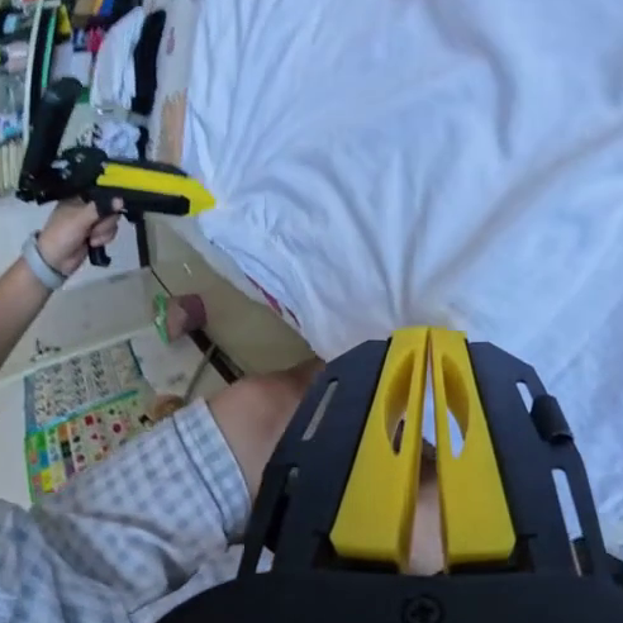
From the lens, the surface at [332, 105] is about 201 mm away.
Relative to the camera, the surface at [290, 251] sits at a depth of 274 mm.
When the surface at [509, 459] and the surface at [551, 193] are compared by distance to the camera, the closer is the surface at [509, 459].
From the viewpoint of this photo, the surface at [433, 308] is 177 mm away.
